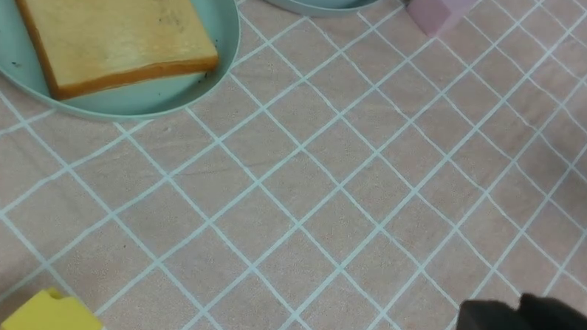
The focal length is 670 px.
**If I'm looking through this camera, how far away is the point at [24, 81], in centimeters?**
The depth is 40.9 centimeters.

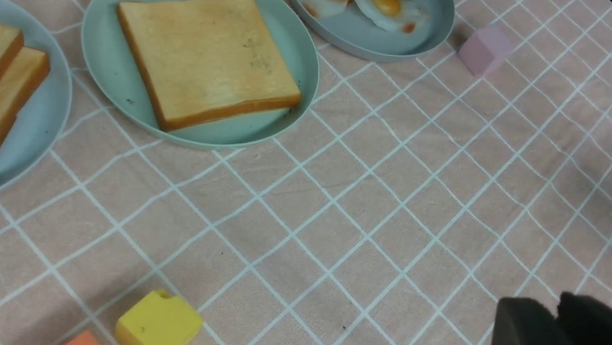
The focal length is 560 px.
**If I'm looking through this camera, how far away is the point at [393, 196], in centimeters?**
The depth is 46.5 centimeters.

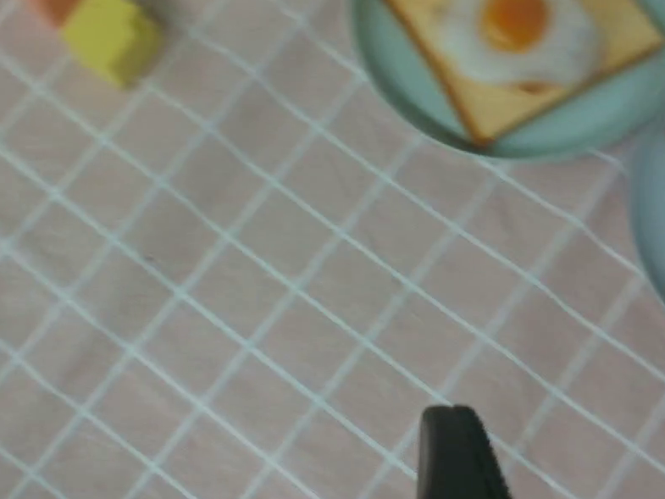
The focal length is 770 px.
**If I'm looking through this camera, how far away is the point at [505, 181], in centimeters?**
The depth is 40.4 centimeters.

